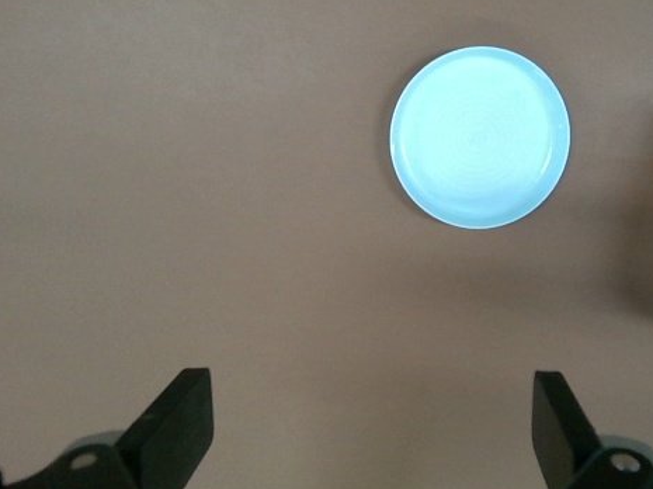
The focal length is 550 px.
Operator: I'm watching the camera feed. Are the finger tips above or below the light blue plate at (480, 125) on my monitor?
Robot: Below
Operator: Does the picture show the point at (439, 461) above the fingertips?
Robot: No
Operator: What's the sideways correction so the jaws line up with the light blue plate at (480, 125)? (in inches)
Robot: Right: 3.5 inches
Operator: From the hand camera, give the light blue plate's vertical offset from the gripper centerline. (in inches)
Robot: Up: 3.9 inches
